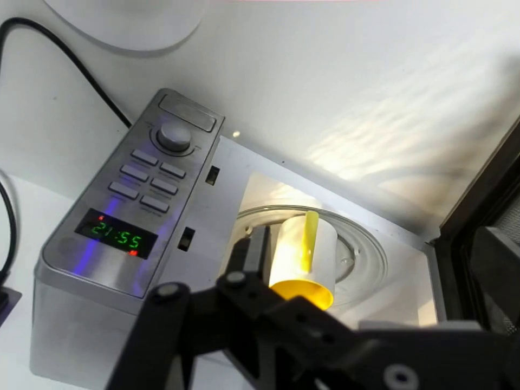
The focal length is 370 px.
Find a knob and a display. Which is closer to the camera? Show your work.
Knob: at (174, 136), depth ≈ 36.3 cm
Display: at (116, 234), depth ≈ 29.0 cm
Comparison: 29.0 < 36.3
Closer to the camera: display
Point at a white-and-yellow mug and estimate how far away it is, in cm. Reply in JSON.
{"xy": [294, 262], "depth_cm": 43.5}
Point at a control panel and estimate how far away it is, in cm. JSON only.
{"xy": [129, 208], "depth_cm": 30.6}
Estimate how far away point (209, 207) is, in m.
0.383
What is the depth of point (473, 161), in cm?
45.9
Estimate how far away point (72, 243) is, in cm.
27.0
